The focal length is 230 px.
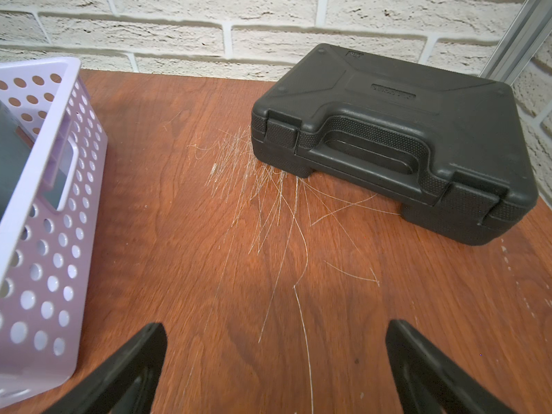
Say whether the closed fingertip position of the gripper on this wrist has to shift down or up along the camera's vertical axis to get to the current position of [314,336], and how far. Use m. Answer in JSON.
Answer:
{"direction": "down", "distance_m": 0.030}

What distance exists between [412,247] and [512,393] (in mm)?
94

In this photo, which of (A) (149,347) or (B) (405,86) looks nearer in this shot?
(A) (149,347)

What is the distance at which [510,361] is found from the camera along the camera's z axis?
5.70 inches

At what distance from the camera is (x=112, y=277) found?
0.574ft

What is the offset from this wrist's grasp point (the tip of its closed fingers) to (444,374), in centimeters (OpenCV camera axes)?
(4.9, -0.3, -2.7)

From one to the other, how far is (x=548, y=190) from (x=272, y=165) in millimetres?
363

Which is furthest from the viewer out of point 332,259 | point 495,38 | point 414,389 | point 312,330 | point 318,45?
point 495,38

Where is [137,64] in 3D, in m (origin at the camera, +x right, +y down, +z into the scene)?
(-0.236, -0.228, 0.397)

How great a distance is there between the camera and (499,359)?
0.146 metres

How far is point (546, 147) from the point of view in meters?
0.305

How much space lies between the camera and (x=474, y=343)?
15.1 centimetres

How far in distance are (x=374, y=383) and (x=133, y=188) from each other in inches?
9.61

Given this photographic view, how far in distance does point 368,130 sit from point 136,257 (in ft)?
0.703

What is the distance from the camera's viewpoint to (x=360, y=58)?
268 millimetres

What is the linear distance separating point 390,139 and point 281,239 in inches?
4.81

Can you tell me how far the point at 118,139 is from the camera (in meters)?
0.275

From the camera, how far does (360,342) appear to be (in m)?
0.151

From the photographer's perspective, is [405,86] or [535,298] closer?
[535,298]

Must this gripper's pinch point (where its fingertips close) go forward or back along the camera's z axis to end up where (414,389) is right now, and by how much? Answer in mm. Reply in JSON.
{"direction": "back", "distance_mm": 20}

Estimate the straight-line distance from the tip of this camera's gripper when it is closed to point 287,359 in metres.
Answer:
0.064

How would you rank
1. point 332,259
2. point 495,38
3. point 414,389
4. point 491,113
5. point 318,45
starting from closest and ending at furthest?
point 414,389
point 332,259
point 491,113
point 318,45
point 495,38

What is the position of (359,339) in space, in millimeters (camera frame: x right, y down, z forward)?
(55, 81, 151)

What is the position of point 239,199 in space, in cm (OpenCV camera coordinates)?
(-3.5, -0.7, 22.1)

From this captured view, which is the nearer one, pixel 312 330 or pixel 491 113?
pixel 312 330

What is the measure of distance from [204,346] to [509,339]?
20.1cm

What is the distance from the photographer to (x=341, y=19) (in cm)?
33.2
